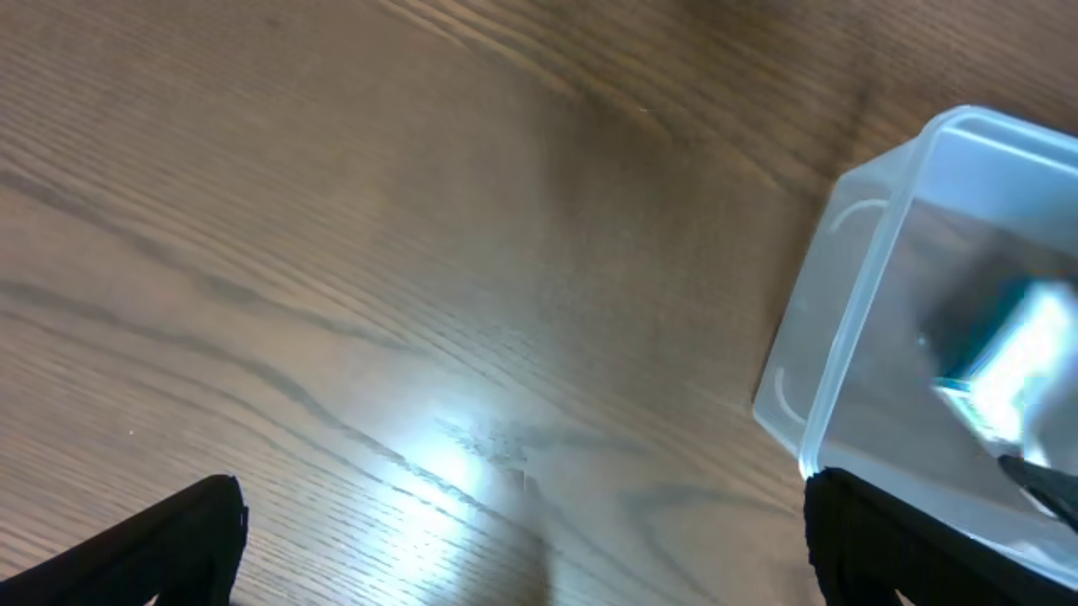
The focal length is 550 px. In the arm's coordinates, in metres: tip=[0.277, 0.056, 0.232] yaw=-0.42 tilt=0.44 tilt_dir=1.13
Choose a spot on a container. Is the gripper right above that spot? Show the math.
Container: at (859, 312)
Where the gripper would land: (537, 350)
Gap right in the picture ~ 0.142 m
Gap up in the picture ~ 0.028 m
Picture right, in the arm's axes = (cos(yaw), sin(yaw)) = (cos(-0.42), sin(-0.42)) = (0.913, -0.408)
Picture up, in the arm's axes = (-sin(yaw), cos(yaw)) = (0.408, 0.913)
Move = gap right * picture right + gap up * picture up = 0.142 * (0.913, -0.408) + 0.028 * (0.408, 0.913) = (0.141, -0.032) m
Goal = tip + move = (0.277, 0.056) + (0.141, -0.032) = (0.418, 0.024) m
Distance to move = sqrt(0.141**2 + (-0.032)**2) = 0.145 m
Lined up (within 0.02 m)? 0.145 >= 0.02, so no
